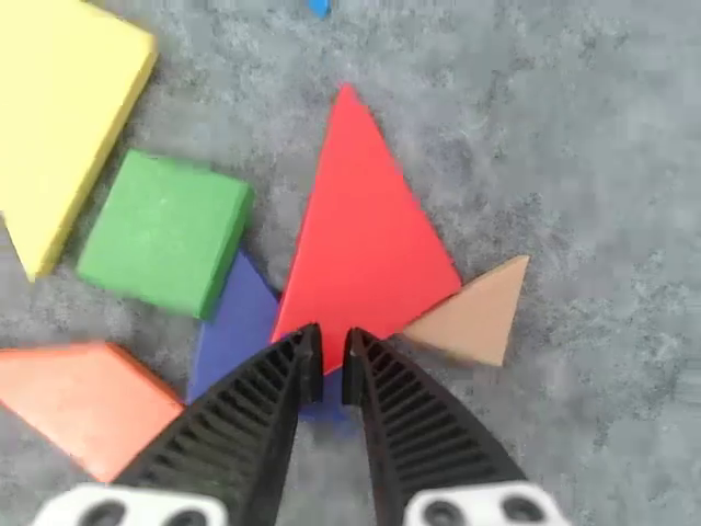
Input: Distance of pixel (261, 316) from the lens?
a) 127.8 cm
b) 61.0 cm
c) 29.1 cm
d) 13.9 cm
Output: d)
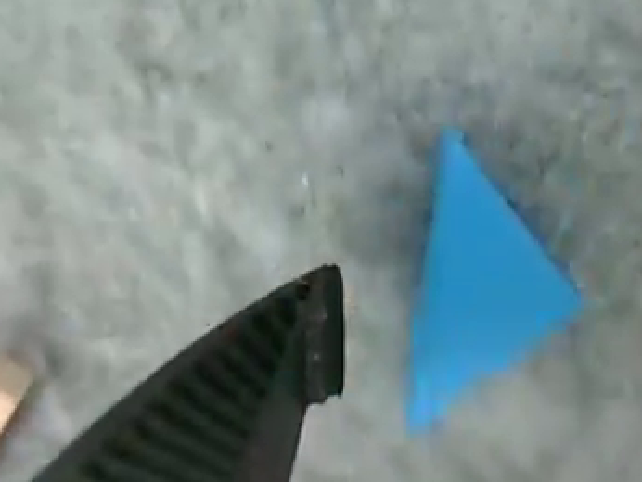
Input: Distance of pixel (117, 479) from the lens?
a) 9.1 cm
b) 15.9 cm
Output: a)
